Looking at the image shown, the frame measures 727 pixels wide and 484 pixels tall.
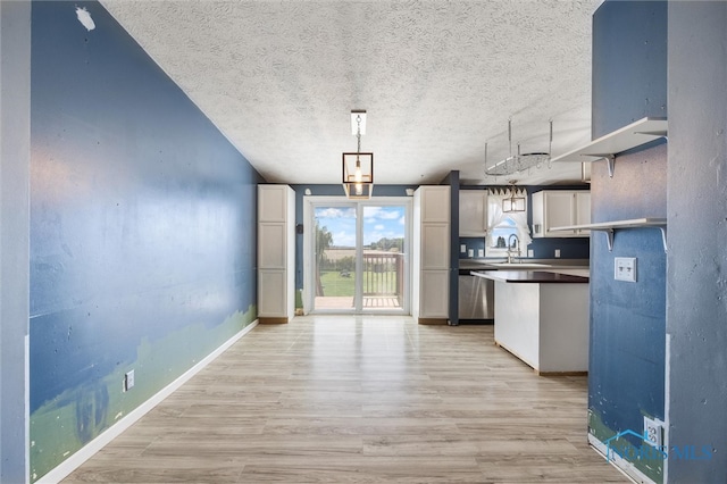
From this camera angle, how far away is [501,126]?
3547 mm

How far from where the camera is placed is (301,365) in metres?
3.36

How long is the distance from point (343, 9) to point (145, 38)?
137 cm

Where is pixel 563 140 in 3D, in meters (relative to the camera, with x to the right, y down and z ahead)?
(2.39, -1.21, 3.88)

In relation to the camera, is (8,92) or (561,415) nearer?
(8,92)

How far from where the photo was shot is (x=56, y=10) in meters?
1.65

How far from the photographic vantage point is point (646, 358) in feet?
5.32

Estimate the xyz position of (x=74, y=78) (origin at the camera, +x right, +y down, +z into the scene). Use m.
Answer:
(-1.56, -0.88, 1.76)

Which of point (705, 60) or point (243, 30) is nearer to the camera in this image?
point (705, 60)

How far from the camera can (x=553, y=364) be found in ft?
10.3

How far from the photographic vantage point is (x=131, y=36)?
2.17m

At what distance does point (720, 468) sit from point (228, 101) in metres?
3.72

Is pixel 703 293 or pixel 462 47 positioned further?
pixel 462 47

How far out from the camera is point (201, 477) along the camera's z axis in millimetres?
1715

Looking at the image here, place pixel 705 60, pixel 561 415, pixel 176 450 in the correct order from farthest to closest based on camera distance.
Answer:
pixel 561 415 → pixel 176 450 → pixel 705 60

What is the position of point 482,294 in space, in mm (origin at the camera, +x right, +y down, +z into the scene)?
(1954, 869, 5363)

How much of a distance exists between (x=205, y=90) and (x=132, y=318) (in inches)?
76.4

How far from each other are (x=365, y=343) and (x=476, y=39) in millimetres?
3367

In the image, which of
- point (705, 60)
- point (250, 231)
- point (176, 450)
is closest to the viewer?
point (705, 60)

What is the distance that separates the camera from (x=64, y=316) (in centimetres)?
170

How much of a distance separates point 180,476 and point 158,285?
52.4 inches

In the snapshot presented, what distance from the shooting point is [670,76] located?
4.11ft

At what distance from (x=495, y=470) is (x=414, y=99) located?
9.19 feet
